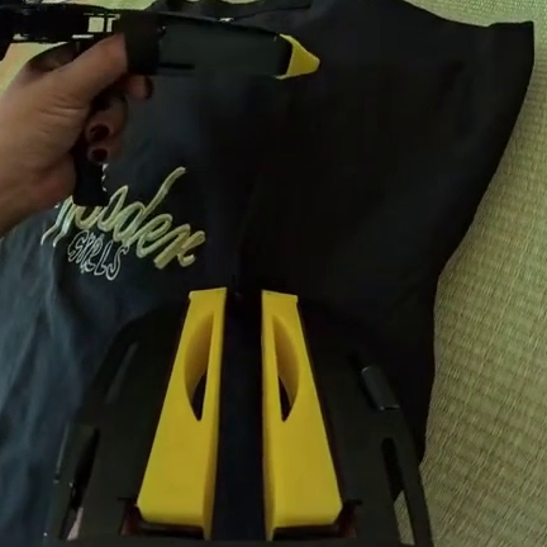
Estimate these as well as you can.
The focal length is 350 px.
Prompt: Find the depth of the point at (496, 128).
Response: 193 mm or so.

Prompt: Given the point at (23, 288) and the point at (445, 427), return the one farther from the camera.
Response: The point at (23, 288) is the more distant one.

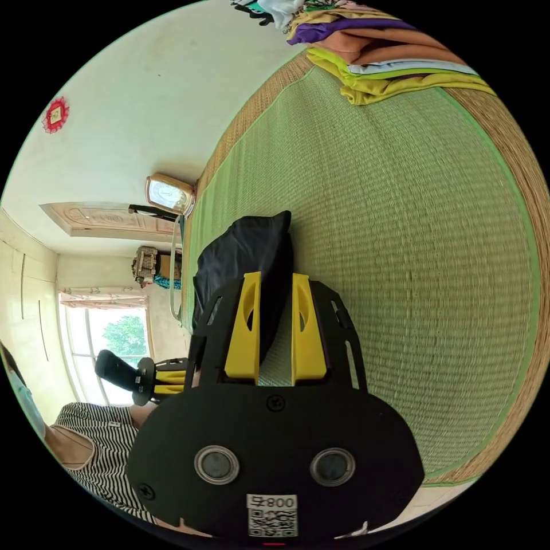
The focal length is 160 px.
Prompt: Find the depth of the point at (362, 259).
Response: 155 mm or so.

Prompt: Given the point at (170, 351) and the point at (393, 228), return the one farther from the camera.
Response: The point at (170, 351) is the more distant one.

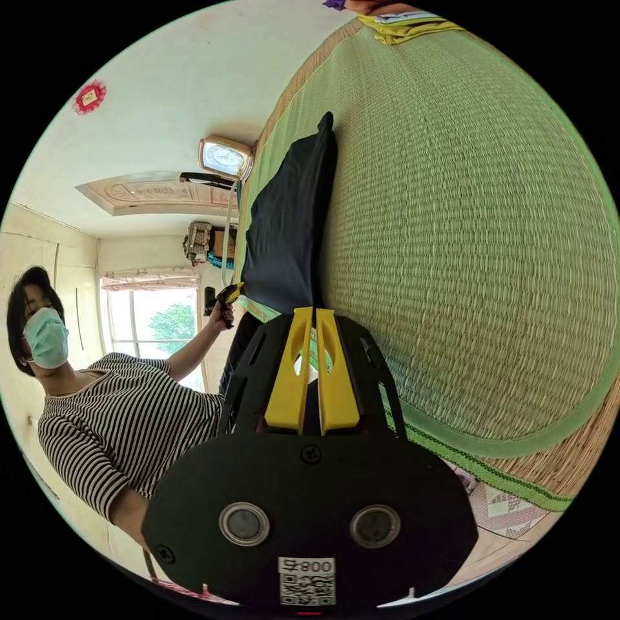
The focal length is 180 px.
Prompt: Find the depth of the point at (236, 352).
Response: 652 mm or so.

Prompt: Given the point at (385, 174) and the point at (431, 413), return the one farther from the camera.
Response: The point at (385, 174) is the more distant one.

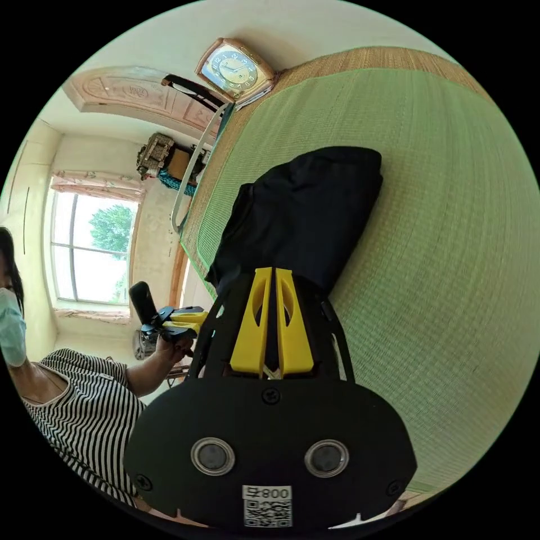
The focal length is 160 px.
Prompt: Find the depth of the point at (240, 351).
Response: 65 mm or so.

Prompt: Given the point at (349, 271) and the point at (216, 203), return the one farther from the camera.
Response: The point at (216, 203) is the more distant one.

